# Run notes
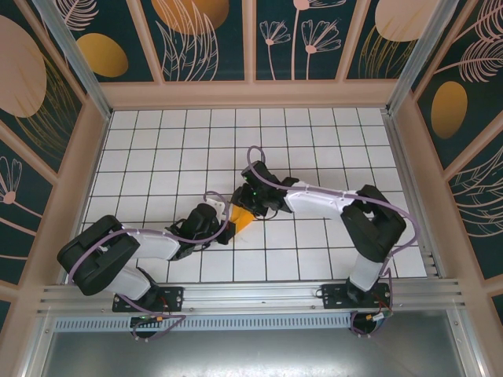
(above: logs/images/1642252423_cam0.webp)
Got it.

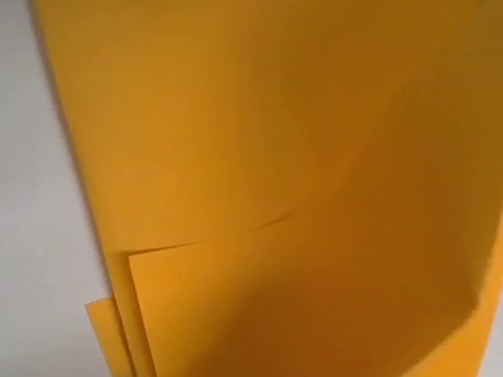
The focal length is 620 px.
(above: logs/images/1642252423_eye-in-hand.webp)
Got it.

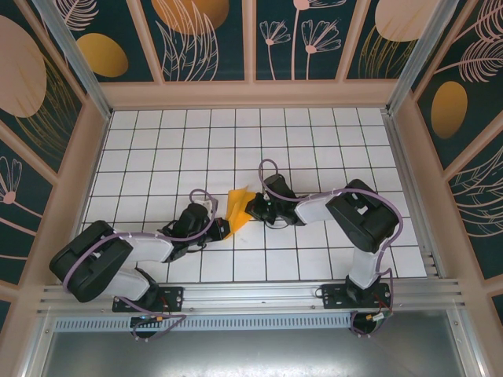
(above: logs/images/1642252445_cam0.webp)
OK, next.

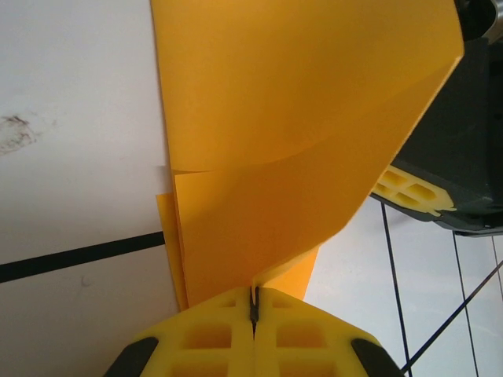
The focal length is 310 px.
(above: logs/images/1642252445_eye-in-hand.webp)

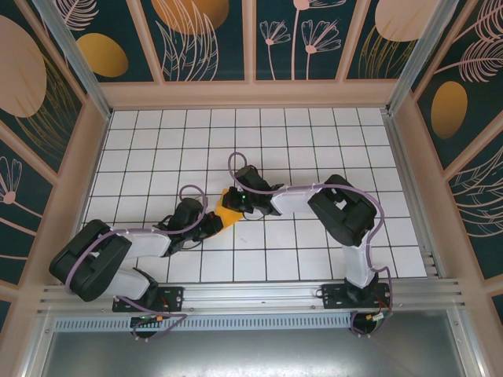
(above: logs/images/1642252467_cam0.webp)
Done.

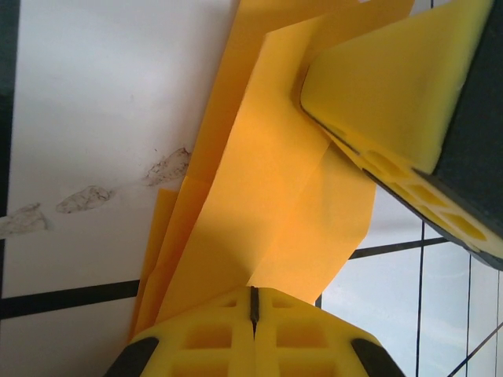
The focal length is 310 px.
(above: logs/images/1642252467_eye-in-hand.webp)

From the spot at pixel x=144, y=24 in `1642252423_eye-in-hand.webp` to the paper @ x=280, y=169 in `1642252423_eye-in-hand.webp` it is 0.035 metres.
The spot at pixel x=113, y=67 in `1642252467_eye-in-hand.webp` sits 0.070 metres from the camera.
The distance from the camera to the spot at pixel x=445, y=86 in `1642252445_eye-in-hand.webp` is 0.105 metres.
